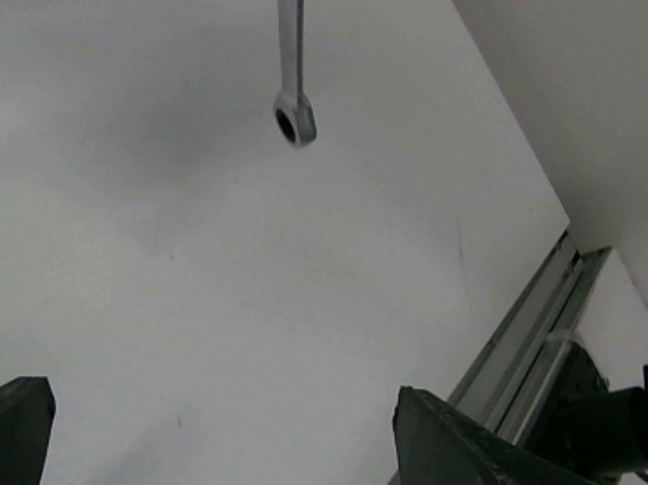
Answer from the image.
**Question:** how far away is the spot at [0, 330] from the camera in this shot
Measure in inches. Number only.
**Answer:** 10.7

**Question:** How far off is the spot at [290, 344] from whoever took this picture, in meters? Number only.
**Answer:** 0.393

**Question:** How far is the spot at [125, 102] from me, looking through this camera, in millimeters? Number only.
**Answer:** 371

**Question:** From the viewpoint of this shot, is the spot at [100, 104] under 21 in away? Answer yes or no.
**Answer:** yes

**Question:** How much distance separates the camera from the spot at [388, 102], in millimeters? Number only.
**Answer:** 577

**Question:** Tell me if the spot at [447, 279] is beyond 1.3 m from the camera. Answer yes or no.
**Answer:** no

